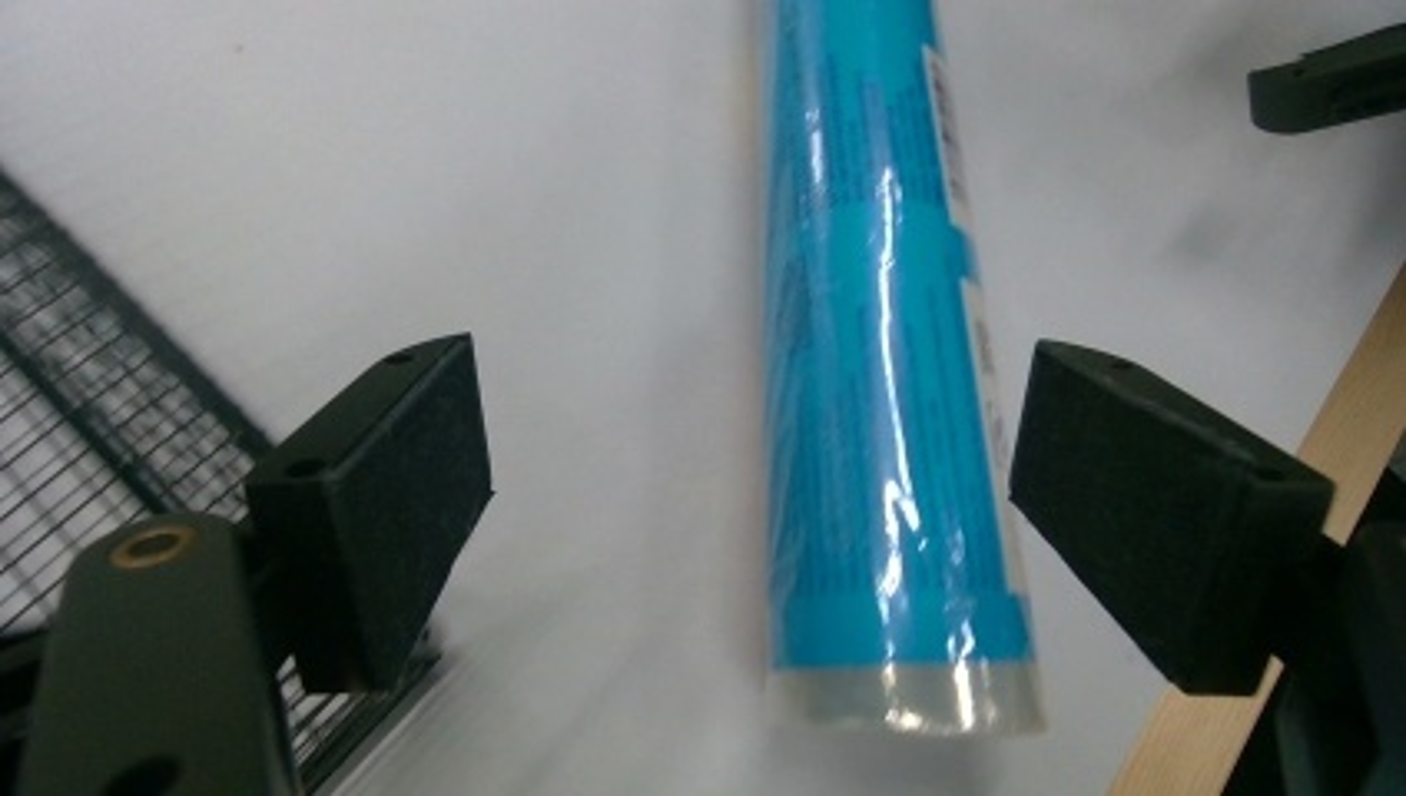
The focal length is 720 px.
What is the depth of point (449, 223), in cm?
24.0
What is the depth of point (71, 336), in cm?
21.6
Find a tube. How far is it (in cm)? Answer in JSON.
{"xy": [880, 379], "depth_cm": 16.5}
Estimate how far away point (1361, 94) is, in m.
0.206
